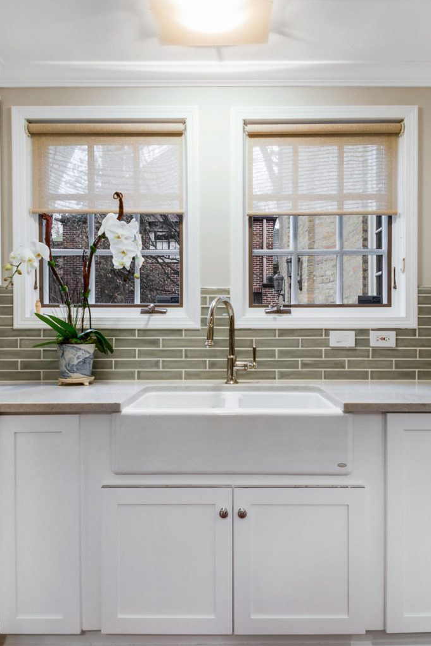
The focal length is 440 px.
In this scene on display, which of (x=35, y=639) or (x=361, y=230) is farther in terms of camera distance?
(x=361, y=230)

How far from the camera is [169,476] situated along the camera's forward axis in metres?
1.59

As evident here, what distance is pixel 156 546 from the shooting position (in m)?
1.57

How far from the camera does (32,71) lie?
2116mm

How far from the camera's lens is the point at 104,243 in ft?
7.53

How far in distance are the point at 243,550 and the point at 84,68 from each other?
2214mm

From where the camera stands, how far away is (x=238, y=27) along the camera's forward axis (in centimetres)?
173

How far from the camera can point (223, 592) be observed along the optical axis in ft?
5.14

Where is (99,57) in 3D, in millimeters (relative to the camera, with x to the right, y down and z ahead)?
(-535, -1229, 2038)

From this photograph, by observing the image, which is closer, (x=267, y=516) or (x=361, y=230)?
(x=267, y=516)

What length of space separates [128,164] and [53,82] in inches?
20.4

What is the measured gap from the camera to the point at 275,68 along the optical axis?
6.82ft

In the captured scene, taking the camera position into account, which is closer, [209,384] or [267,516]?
[267,516]

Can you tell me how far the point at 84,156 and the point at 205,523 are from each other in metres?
1.78

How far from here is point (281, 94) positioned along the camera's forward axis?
2146mm

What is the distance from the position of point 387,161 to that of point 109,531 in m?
2.06

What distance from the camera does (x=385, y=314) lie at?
7.30ft

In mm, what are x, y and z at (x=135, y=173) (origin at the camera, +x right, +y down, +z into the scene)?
(-397, -738, 2180)

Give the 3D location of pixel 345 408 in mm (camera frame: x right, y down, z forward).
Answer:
(464, 306, 1570)

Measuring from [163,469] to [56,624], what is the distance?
0.69 m

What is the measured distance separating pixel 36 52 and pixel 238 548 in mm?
2274
